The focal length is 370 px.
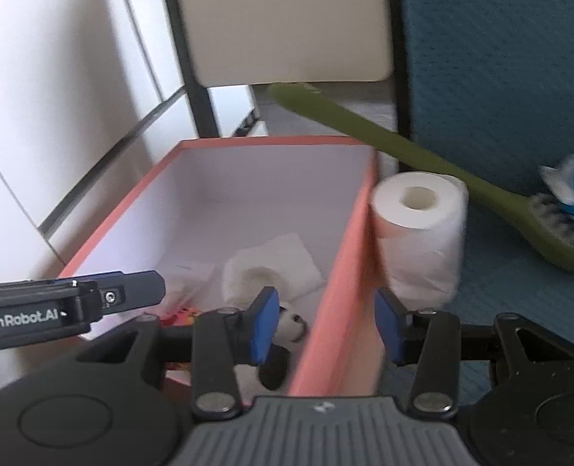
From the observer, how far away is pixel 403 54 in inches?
14.25

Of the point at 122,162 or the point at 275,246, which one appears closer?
the point at 275,246

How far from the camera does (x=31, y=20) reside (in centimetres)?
37.0

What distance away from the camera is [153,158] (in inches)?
26.21

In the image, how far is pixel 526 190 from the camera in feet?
1.303

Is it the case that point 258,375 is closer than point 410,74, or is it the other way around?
point 258,375

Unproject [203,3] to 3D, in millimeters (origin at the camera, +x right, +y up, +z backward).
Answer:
(-122, 308, -432)

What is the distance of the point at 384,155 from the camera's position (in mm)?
428

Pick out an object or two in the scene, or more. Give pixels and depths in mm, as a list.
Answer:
- flattened white tissue roll [260,275]: 433 mm
- open orange box [345,243]: 312 mm
- white paper roll [420,228]: 323 mm
- green long-handled brush [420,158]: 387 mm
- panda plush [287,328]: 336 mm

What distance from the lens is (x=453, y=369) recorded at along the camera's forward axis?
6.6 centimetres

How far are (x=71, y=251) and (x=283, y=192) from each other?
0.344 m

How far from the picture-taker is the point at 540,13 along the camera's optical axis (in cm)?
26.7

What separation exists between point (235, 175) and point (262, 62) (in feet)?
0.556

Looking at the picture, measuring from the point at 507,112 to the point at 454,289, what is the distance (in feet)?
0.685

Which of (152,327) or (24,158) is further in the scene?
(24,158)

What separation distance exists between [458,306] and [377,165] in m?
0.182

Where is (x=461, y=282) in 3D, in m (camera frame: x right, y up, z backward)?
(0.193, -0.058, -0.382)

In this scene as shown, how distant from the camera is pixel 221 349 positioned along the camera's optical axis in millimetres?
79
